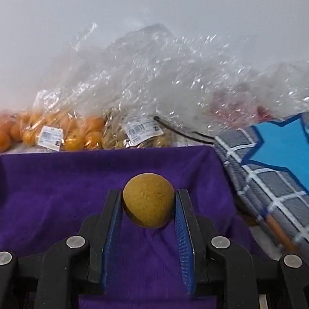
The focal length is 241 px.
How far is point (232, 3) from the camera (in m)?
0.374
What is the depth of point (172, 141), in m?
0.351
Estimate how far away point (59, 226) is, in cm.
25.8
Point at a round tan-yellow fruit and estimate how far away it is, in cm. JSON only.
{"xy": [148, 200], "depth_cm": 10.8}
